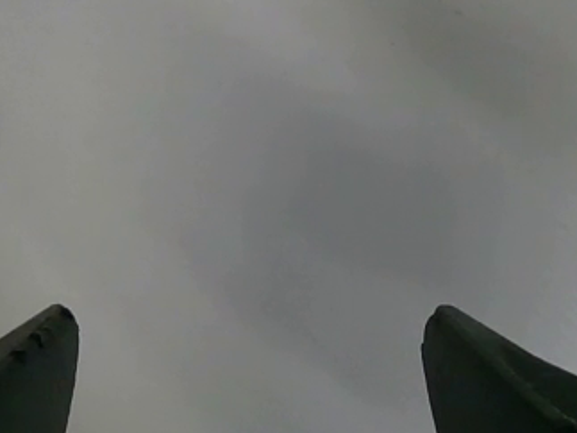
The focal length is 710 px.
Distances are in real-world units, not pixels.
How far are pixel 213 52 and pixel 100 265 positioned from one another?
4.32 inches

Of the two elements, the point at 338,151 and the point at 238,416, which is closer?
the point at 338,151

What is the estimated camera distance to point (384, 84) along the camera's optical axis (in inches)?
9.83

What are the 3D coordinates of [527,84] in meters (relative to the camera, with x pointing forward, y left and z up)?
(0.230, -0.076, 0.042)

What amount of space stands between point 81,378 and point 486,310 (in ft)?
0.628

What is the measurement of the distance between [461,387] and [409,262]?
0.431 feet

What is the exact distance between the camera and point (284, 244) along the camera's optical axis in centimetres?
27.4

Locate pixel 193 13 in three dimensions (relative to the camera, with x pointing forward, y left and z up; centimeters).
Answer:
(27.8, 3.8, 8.0)

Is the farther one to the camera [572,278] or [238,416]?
[238,416]

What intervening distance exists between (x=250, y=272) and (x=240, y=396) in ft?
0.175

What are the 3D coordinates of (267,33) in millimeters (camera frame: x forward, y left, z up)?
(266, 9, 69)

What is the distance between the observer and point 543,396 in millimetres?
95

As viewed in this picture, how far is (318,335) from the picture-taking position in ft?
0.897

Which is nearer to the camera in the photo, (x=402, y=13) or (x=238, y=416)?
(x=402, y=13)

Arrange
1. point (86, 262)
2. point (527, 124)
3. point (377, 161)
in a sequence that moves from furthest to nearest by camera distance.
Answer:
point (86, 262), point (377, 161), point (527, 124)

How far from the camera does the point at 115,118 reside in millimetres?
301

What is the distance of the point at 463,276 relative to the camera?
0.810 feet

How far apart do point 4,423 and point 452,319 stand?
80 mm

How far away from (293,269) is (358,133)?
2.29 inches

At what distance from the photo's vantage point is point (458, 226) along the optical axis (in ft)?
0.805

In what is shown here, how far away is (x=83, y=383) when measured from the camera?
330 mm

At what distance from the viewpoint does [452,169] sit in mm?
243

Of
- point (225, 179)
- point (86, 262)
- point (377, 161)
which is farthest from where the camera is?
point (86, 262)
